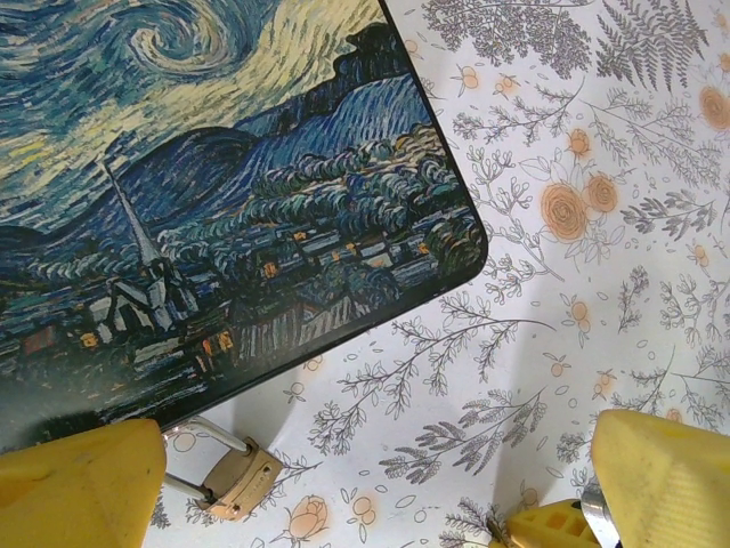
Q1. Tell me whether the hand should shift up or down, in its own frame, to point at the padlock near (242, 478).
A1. The gripper should go down.

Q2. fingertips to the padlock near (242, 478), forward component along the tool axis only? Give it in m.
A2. Close to 0.049 m.

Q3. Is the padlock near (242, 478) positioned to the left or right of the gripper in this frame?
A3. Left, I think.

